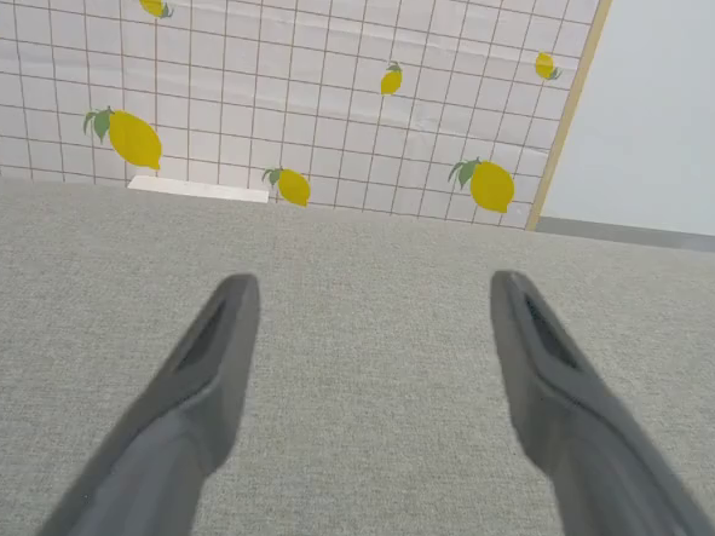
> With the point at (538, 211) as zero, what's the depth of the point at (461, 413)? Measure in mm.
-737 millimeters.
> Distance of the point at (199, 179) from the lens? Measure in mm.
952 millimeters.
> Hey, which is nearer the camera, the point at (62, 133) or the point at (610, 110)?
The point at (62, 133).
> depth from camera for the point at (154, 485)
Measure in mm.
69 millimeters.
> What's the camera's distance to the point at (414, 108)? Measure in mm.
914 millimeters.
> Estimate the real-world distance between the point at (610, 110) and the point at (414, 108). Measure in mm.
429 millimeters.
